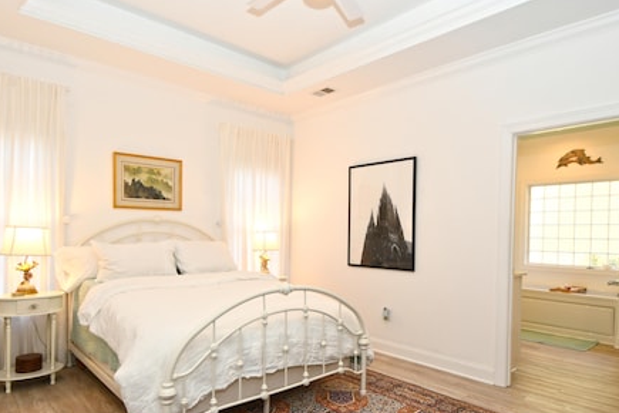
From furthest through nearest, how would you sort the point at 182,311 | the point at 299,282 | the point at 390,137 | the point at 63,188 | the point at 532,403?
the point at 299,282 > the point at 390,137 > the point at 63,188 > the point at 532,403 > the point at 182,311

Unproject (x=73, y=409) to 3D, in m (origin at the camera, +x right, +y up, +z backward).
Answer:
(-1.64, -1.41, -2.74)

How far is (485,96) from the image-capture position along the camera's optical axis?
3675 millimetres

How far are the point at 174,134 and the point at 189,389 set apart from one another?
306 cm

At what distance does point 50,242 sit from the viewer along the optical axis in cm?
349

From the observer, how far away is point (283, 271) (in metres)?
5.41

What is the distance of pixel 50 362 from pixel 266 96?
3.35 m

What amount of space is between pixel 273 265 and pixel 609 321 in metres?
4.06

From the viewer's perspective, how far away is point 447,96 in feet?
12.9

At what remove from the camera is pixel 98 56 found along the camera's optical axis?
12.5 ft

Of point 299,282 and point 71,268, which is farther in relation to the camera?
point 299,282

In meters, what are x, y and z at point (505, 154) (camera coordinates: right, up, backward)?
(1.64, 0.42, -3.51)

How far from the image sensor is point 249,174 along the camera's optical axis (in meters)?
5.07

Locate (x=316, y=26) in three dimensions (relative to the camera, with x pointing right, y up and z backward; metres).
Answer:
(0.06, 1.60, -3.80)

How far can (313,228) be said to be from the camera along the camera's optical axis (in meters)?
5.21

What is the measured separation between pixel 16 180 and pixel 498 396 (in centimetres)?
430

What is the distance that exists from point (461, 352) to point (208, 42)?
3.80 m

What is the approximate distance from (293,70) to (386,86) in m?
1.05

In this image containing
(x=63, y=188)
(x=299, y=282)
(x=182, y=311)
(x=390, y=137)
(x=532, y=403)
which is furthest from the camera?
(x=299, y=282)

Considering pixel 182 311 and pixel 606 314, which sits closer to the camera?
pixel 182 311

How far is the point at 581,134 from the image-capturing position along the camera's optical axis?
572cm

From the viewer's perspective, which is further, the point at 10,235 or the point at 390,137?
the point at 390,137

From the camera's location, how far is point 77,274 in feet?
11.3
